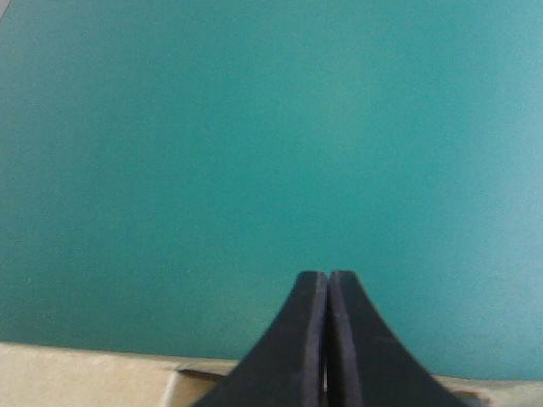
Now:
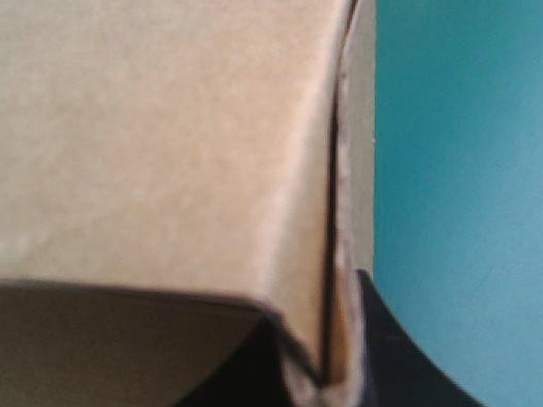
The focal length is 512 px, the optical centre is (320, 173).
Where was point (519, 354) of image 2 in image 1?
hidden
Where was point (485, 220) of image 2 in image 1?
[391, 290]
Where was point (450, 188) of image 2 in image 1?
[364, 267]
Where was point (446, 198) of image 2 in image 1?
[363, 276]
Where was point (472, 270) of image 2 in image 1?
hidden
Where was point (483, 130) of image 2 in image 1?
[381, 207]
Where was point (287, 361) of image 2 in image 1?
on the gripper
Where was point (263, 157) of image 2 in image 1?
out of view
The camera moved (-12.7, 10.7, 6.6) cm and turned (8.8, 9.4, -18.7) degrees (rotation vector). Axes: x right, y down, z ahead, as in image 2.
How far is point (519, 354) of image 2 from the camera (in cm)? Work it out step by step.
Match in image 1: hidden, so can't triangulate
Depth by eye: about 22.6 cm
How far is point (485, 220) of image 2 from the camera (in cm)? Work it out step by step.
Match in image 1: (391, 290)
Lens distortion: small
Corrected for the turn = (391, 290) rotated by (-8.8, -9.4, 18.7) degrees = (253, 379)
Disparity in x = 253 - 485 = -232 px
Pixels from centre = 253 - 320 = -67 px
Depth = (focal length * move right - pixels from centre * move ahead) / disparity = (512 * (-12.7) - (-67) * 6.6) / (-232) = (-6502.4 - (-442.2)) / (-232) = -6060.2 / (-232) = 26.1 cm
